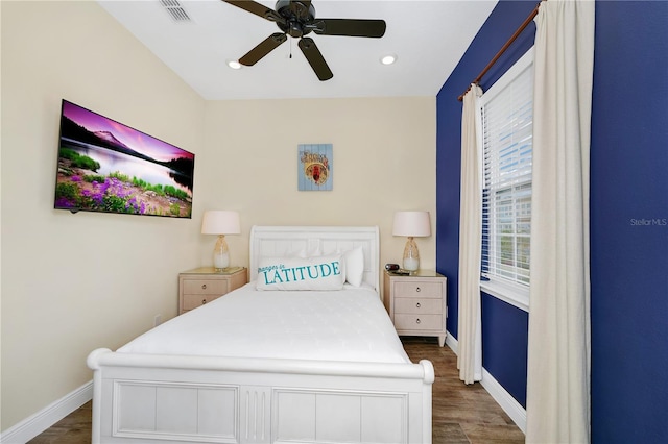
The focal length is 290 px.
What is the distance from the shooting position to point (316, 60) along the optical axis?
1.98 m

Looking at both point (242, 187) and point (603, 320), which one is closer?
point (603, 320)

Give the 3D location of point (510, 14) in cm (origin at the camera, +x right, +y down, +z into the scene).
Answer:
(114, -135, 186)

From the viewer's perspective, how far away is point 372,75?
2947mm

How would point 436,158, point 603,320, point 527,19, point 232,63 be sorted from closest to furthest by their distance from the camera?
point 603,320
point 527,19
point 232,63
point 436,158

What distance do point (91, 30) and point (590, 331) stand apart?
3431 millimetres

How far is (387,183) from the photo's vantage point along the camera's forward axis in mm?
3402

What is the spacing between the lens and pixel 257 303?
86.2 inches

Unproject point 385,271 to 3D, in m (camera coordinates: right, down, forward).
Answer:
(0.58, 0.56, 3.26)

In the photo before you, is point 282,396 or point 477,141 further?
point 477,141

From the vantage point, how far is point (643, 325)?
41.2 inches

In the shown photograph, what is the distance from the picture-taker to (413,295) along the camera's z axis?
2.90 m

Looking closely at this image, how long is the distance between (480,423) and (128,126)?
10.8 ft

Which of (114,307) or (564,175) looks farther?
(114,307)

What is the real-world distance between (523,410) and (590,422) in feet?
1.68

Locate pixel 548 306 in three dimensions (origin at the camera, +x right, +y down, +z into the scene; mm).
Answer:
(974, 386, 1309)

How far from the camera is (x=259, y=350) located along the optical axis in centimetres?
141

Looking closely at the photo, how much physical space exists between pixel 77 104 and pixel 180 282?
5.90 feet

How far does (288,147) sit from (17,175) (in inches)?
91.9

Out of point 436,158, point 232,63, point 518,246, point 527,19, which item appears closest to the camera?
point 527,19

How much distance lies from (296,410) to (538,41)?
2148 mm

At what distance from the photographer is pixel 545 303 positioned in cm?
135

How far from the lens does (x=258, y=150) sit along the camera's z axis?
11.5 ft
